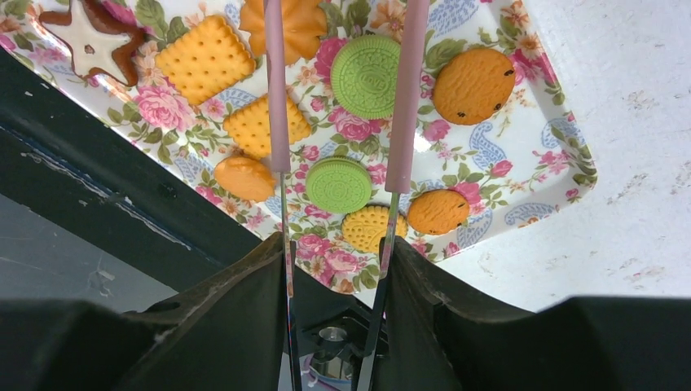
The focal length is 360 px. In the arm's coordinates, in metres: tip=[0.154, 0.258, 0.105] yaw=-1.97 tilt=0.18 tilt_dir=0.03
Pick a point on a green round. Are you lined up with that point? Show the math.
Green round: at (366, 61)
Going straight down, the gripper lands at: (348, 130)
Error right in the picture ≈ 0.009 m
Error up in the picture ≈ 0.045 m
Picture right, in the arm's axes = (cos(yaw), sin(yaw)) = (cos(-1.97), sin(-1.97)) = (-0.389, -0.921)
Picture up, in the arm's axes = (-sin(yaw), cos(yaw)) = (0.921, -0.389)
Move = error right × picture right + error up × picture up = 0.009 × (-0.389, -0.921) + 0.045 × (0.921, -0.389) = (0.038, -0.026) m
New position = tip + move = (0.154, 0.258) + (0.038, -0.026) = (0.192, 0.232) m
Distance to move = √(0.038² + (-0.026)²) = 0.046 m
Lined up (within 0.02 m)? 0.046 ≥ 0.02, so no
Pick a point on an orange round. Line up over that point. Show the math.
Orange round: at (476, 81)
Going straight down, the gripper lands at: (348, 130)
Error right in the picture ≈ 0.067 m
Error up in the picture ≈ 0.037 m
Picture right, in the arm's axes = (cos(yaw), sin(yaw)) = (cos(-1.97), sin(-1.97)) = (-0.389, -0.921)
Picture up, in the arm's axes = (-sin(yaw), cos(yaw)) = (0.921, -0.389)
Move = error right × picture right + error up × picture up = 0.067 × (-0.389, -0.921) + 0.037 × (0.921, -0.389) = (0.008, -0.076) m
New position = tip + move = (0.154, 0.258) + (0.008, -0.076) = (0.162, 0.182) m
Distance to move = √(0.008² + (-0.076)²) = 0.076 m
Lined up before the move (within 0.02 m)? 0.076 ≥ 0.02, so no
